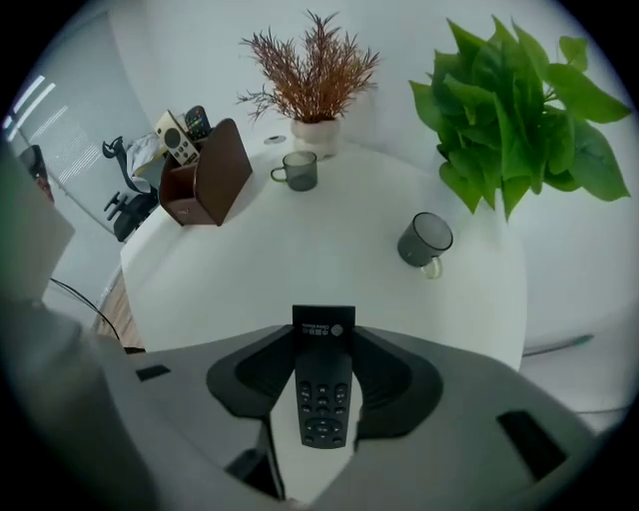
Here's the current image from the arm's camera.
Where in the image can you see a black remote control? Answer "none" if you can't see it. (323,384)
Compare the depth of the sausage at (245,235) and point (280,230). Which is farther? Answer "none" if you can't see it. none
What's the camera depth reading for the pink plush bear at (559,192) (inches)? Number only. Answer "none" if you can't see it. none
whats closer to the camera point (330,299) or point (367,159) point (330,299)
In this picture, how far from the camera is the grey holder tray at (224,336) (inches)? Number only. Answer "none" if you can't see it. none
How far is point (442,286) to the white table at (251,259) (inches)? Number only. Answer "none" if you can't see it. 10.4
